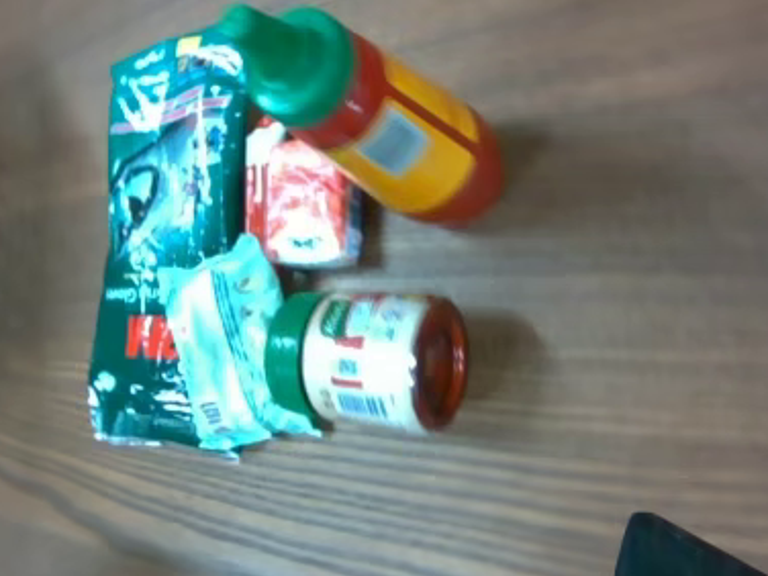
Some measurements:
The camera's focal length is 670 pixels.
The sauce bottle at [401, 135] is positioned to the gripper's right.
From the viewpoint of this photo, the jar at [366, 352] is 12 inches away.
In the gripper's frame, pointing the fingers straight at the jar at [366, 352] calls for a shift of 1 inch to the right and 3 inches down.
